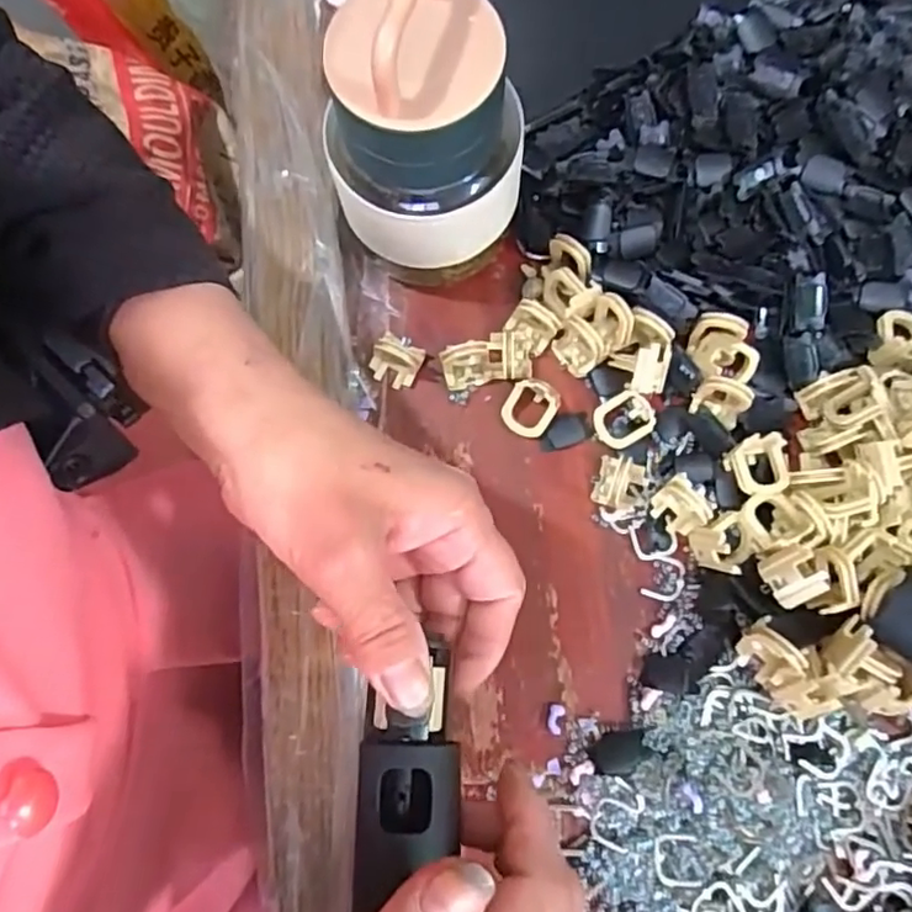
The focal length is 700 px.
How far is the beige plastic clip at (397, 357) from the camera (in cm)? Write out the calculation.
Opposite edges: (373, 345), (420, 368)
Actual span ≈ 2.4 cm
Apparent span = √((420 − 373)² + (368 − 345)²) = 52 px
Distance = focal length × actual span / apparent span = 700 × 2.4 / 52 = 32.3 cm
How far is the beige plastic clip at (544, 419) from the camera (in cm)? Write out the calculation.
Opposite edges: (546, 382), (517, 435)
Actual span ≈ 2.7 cm
Apparent span = √((546 − 517)² + (435 − 382)²) = 60 px
Distance = focal length × actual span / apparent span = 700 × 2.7 / 60 = 31.5 cm
